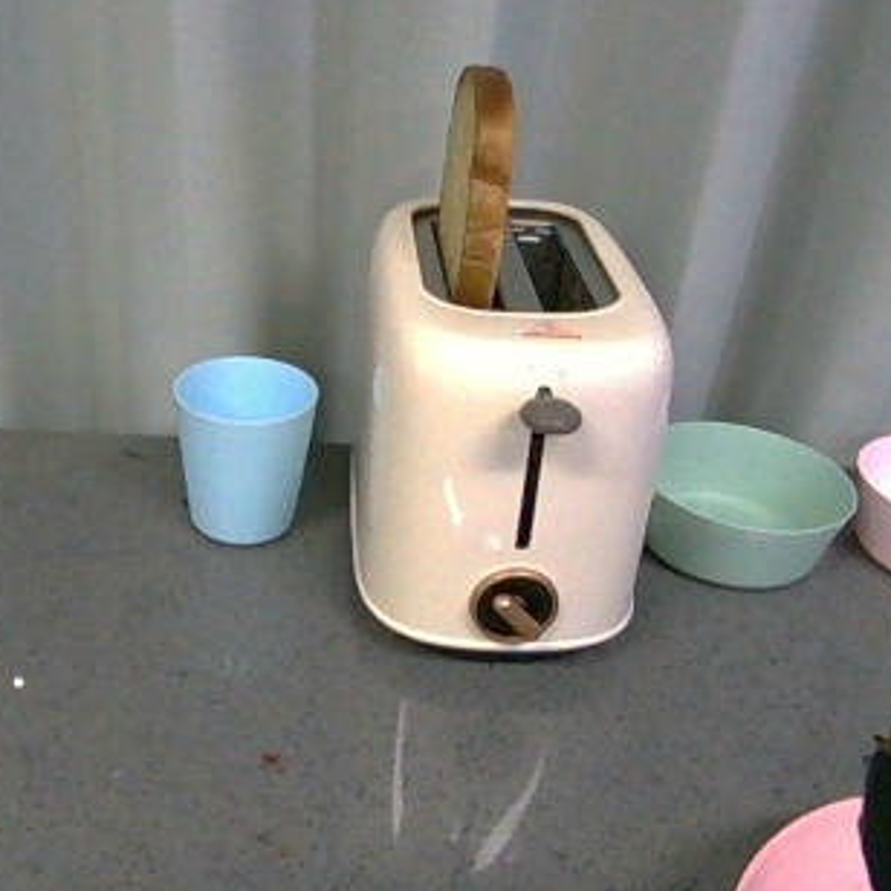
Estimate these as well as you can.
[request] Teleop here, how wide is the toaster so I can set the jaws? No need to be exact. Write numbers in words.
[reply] one hundred thirty millimetres
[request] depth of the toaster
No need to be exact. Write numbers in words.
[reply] four hundred eighty-four millimetres
